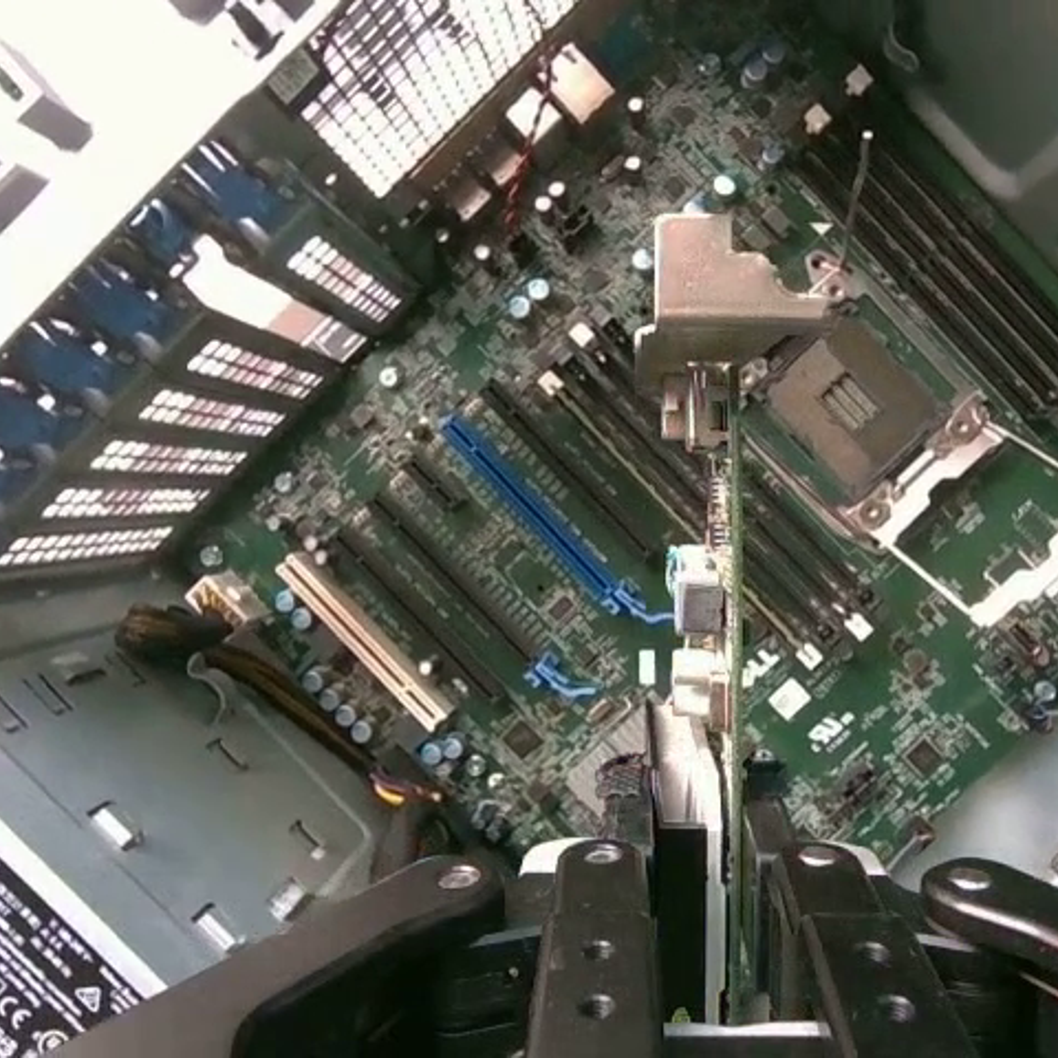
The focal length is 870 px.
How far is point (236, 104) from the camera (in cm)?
18.6
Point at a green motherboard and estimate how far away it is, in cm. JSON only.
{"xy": [882, 695], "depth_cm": 34.0}
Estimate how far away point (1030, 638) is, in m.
0.33
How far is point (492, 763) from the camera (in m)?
0.34
